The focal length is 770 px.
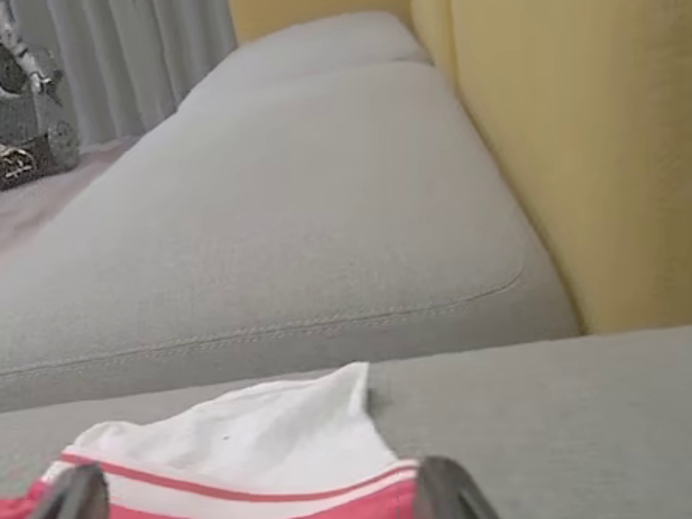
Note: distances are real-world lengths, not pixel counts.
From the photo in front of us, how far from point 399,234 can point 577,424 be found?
343 mm

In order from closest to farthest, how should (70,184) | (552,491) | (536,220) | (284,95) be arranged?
1. (552,491)
2. (536,220)
3. (284,95)
4. (70,184)

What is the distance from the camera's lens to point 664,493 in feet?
0.847

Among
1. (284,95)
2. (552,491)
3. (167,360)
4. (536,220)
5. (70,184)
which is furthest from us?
(70,184)

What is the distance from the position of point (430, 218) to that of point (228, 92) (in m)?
1.099

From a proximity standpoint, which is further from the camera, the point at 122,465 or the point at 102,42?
the point at 102,42

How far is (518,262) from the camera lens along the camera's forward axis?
60.2 cm

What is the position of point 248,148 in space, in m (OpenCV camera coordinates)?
(-0.122, -0.133, 0.982)

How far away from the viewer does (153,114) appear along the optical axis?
3.819 meters

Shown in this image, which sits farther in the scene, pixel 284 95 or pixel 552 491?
pixel 284 95

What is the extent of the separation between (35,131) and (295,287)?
3082 mm

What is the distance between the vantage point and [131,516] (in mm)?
261

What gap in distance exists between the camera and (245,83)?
5.548 ft

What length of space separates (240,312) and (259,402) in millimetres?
245

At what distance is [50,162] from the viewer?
331.0cm

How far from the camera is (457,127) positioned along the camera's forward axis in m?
1.007

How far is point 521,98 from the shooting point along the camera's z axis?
31.33 inches

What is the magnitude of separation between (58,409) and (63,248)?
1.281ft

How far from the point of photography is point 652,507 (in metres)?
0.251

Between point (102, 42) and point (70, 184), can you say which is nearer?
point (70, 184)

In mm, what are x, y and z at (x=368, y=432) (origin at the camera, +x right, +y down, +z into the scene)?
(10, 70, 310)

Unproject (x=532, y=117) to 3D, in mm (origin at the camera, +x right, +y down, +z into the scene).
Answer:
(162, -121, 747)

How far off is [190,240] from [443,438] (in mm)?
425
